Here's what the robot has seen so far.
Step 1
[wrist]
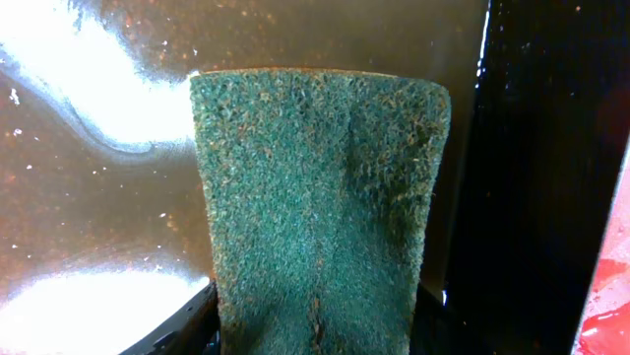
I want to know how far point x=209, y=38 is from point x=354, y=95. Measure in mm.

The distance is about 45 mm.

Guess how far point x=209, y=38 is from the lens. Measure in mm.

About 83 mm.

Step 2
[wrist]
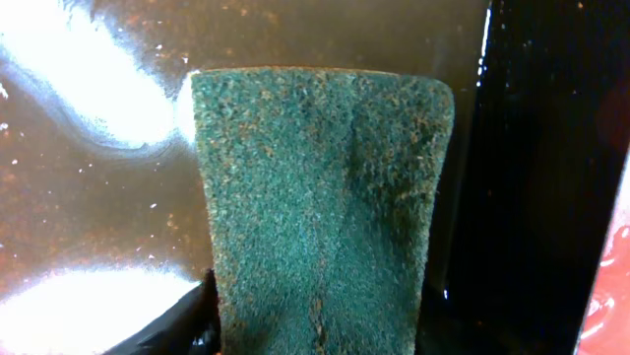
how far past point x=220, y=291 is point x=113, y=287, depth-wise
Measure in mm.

Point x=113, y=287 is farther by 24 mm.

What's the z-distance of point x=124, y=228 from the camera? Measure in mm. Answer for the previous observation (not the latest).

Around 90 mm.

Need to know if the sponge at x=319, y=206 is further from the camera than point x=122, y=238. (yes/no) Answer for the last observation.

No.

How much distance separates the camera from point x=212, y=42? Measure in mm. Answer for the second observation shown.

Roughly 83 mm from the viewpoint.

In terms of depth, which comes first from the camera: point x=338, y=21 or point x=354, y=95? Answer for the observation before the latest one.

The nearer one is point x=354, y=95.

